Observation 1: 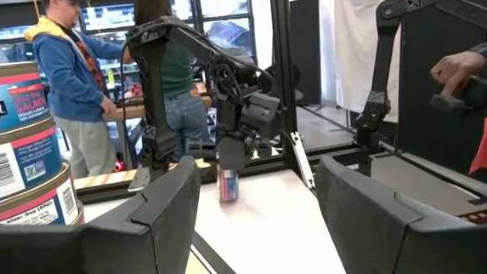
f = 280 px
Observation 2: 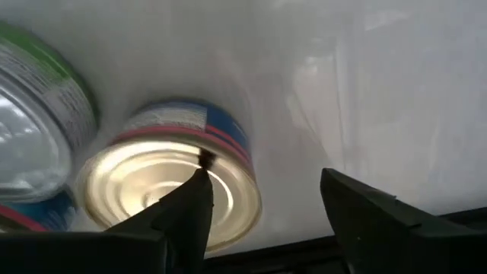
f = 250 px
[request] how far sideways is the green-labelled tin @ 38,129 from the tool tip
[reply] 10.7 cm to the left or so.
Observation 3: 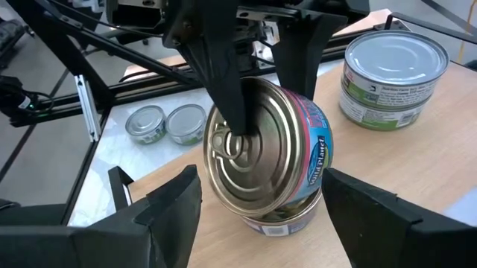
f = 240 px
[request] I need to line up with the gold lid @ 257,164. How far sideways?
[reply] About 0.2 cm to the left.
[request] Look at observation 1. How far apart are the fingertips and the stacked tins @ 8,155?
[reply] Distance is 16.5 cm.
